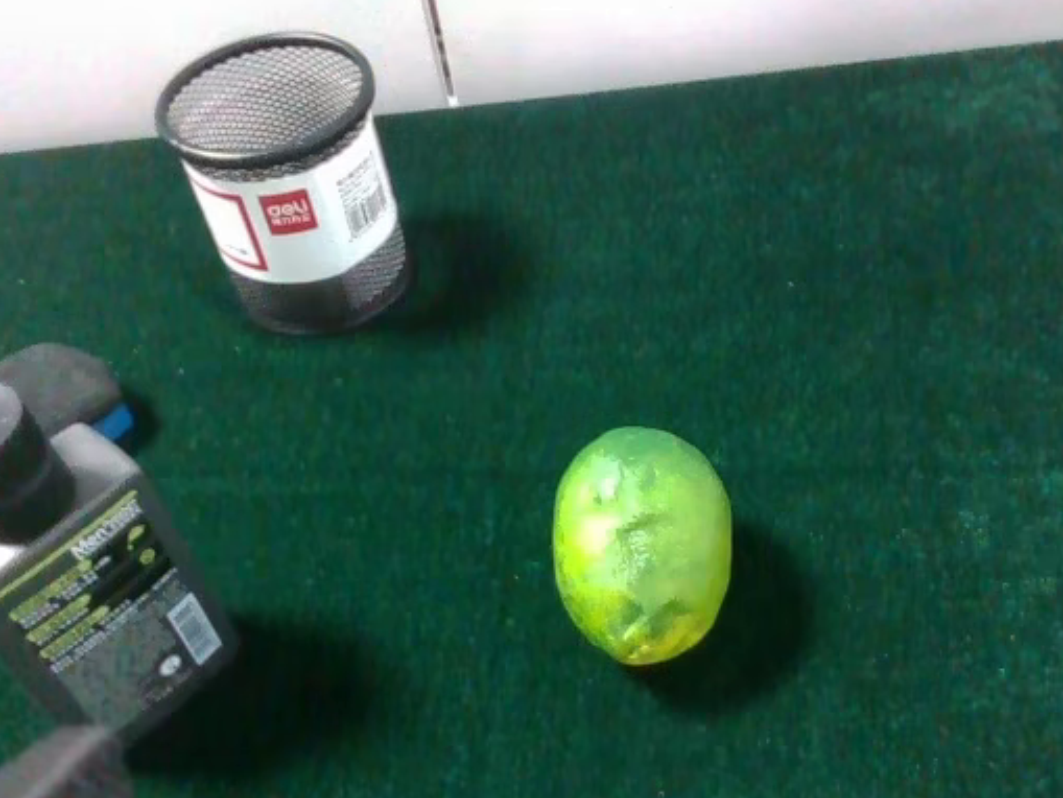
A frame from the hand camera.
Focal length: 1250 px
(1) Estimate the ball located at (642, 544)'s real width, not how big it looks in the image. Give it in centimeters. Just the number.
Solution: 5.8
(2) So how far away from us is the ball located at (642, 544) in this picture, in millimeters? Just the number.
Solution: 393
